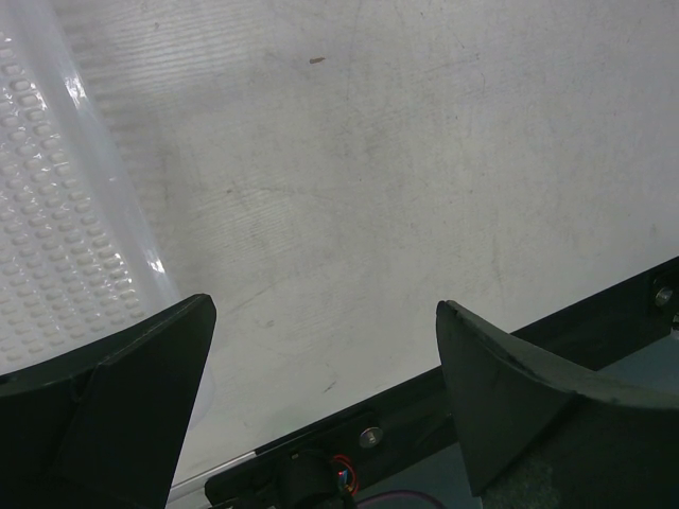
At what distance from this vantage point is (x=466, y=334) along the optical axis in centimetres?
11.6

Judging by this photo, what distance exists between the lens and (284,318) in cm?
39.4

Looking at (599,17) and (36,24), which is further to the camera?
(599,17)

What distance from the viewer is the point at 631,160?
46.4cm

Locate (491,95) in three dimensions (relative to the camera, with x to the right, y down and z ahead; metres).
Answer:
(0.141, -0.150, 0.379)

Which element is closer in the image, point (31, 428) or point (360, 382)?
point (31, 428)

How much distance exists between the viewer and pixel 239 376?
0.40 metres

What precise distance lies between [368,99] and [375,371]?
10.94 inches

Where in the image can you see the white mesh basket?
(53, 244)

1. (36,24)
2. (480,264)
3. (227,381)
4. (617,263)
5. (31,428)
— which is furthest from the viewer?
(617,263)

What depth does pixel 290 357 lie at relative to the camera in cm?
41.1

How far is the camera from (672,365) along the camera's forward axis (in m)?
0.65

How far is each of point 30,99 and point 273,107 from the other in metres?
0.16

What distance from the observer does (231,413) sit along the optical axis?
0.41 m

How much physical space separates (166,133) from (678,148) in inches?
21.83

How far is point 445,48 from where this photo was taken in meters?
0.35

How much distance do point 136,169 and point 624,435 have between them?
0.33 metres

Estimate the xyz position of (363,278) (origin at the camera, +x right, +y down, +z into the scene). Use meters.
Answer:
(0.025, 0.018, 0.406)
